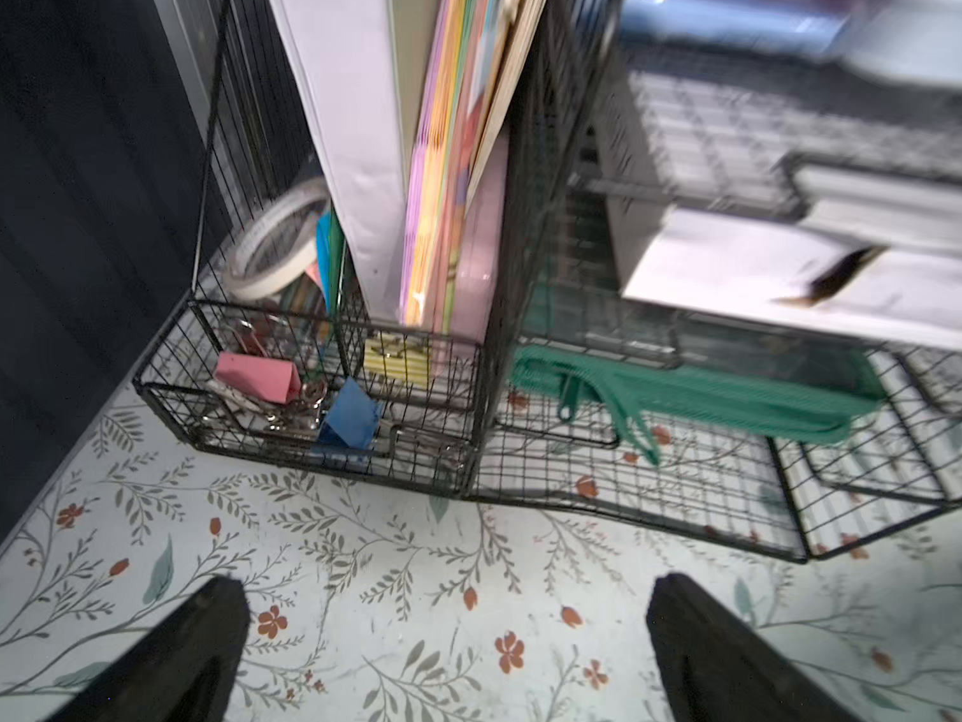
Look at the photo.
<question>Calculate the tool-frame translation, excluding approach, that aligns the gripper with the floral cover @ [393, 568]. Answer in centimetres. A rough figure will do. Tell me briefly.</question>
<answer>The gripper should go 3 centimeters left and 13 centimeters down.</answer>
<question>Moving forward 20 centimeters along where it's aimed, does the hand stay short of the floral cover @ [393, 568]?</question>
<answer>No</answer>
